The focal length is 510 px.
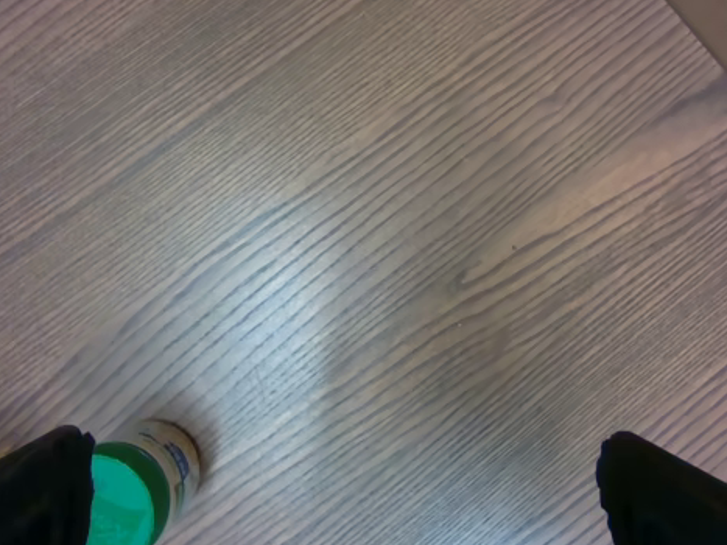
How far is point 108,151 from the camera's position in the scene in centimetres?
35.9

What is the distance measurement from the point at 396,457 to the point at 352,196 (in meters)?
0.185

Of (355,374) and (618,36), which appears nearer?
(355,374)

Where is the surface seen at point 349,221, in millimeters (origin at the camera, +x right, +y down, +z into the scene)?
(-10, -36, 361)

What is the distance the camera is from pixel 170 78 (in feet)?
1.195

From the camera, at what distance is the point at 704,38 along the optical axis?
37.9 cm

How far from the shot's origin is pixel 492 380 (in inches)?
14.02

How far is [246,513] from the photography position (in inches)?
13.58

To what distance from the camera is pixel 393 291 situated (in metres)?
0.358

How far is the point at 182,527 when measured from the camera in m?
0.343

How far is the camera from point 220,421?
1.143ft

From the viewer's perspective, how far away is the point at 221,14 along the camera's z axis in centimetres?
36.9

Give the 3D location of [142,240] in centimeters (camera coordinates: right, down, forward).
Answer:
(-15.7, -2.3, 35.5)

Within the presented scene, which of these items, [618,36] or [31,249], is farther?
[618,36]

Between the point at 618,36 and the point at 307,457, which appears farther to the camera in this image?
the point at 618,36

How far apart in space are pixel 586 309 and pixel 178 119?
1.061 ft

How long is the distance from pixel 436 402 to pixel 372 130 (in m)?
0.199

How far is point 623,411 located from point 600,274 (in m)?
0.098

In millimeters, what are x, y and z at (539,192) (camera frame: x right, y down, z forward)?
(127, -58, 366)

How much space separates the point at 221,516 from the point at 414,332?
7.21 inches

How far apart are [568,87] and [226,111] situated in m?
0.252
